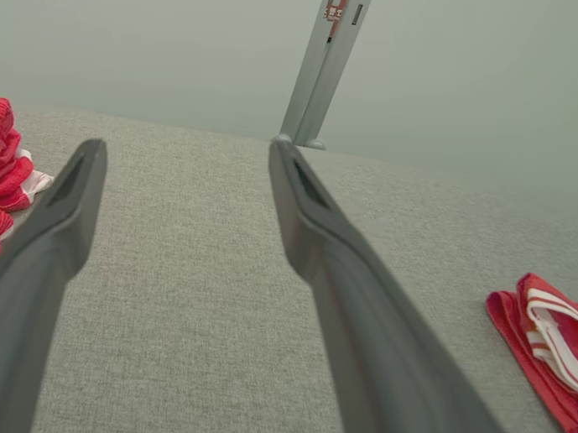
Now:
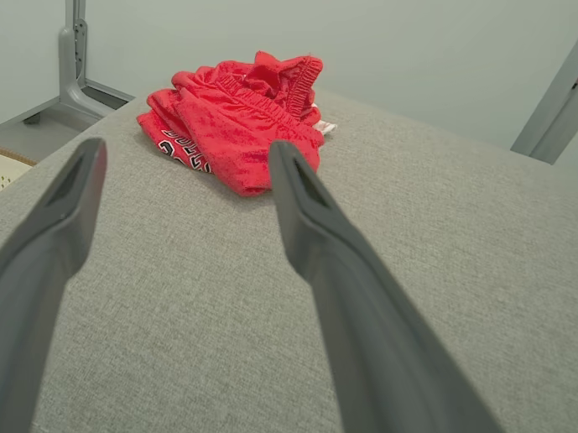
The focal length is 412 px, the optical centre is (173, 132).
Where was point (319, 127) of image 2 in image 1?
[28, 186]
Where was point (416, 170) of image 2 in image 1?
[153, 213]
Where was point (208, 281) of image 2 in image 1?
out of view
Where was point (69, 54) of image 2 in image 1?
out of view
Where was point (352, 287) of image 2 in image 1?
on the gripper
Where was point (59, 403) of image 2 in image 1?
out of view
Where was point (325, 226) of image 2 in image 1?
on the gripper
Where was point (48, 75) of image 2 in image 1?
out of view
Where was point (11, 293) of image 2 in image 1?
on the gripper
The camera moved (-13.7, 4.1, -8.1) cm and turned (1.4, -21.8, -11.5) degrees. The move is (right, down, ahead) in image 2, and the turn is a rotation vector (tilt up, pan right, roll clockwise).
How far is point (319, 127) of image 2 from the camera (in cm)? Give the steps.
Same point in image 1: (28, 186)
Lens distortion: small
Without the rotation = (28, 186) rotated by (-1.4, 21.8, 11.5) degrees = (181, 180)
Disparity in x = 181 - 319 = -138 px
Pixels from centre = 181 - 173 = 8 px
Depth = (focal length * move right - pixels from centre * move ahead) / disparity = (412 * (-13.7) - 8 * (-8.1)) / (-138) = (-5644.4 - (-64.8)) / (-138) = -5579.6 / (-138) = 40.4 cm
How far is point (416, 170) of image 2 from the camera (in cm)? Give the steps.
Same point in image 1: (153, 213)
Lens distortion: small
Without the rotation = (153, 213) rotated by (-1.4, 21.8, 11.5) degrees = (296, 238)
Disparity in x = 296 - 416 = -120 px
Pixels from centre = 296 - 173 = 123 px
Depth = (focal length * move right - pixels from centre * move ahead) / disparity = (412 * (-13.7) - 123 * (-8.1)) / (-120) = (-5644.4 - (-996.3)) / (-120) = -4648.1 / (-120) = 38.7 cm
